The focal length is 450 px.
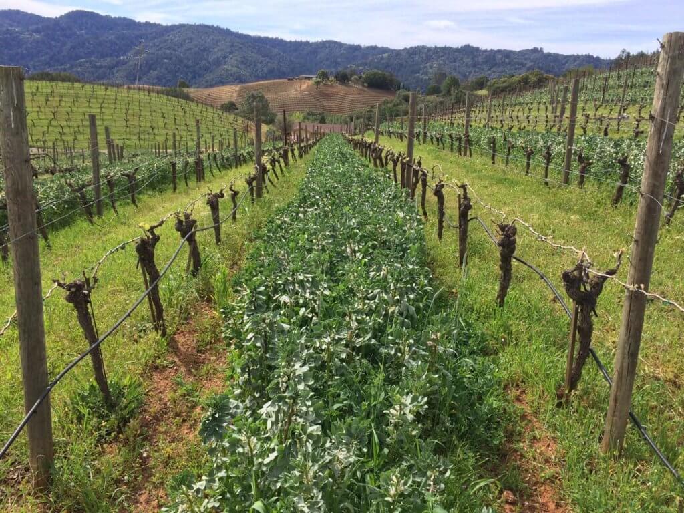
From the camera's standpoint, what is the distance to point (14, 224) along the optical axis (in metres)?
3.04

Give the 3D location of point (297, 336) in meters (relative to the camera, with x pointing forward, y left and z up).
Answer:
(3.84, 0.38, -0.69)

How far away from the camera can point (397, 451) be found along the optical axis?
3.25m

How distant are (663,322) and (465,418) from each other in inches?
131

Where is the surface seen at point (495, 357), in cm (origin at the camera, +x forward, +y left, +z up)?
(495, -169, -112)

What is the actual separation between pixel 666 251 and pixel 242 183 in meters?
14.9

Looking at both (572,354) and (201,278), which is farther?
(201,278)

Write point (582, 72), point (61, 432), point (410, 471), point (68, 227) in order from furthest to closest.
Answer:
1. point (582, 72)
2. point (68, 227)
3. point (61, 432)
4. point (410, 471)

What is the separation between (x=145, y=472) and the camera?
12.0 feet

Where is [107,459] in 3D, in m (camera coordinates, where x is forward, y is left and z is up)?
(3.64, 1.90, -1.65)

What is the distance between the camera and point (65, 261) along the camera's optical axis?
30.1 feet

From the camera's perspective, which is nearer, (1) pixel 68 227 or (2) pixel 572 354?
(2) pixel 572 354

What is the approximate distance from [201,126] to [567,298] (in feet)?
221

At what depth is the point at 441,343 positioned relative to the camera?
403cm

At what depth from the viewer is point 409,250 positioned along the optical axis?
243 inches

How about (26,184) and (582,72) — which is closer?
(26,184)

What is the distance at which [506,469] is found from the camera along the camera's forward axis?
11.7 ft

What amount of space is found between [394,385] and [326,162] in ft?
53.2

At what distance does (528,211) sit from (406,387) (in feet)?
28.8

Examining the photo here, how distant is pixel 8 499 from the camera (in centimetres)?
324

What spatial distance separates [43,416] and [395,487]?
2.60m

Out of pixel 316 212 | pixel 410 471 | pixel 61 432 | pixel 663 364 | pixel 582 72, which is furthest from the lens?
pixel 582 72

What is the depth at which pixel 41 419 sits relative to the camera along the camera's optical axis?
3.26m
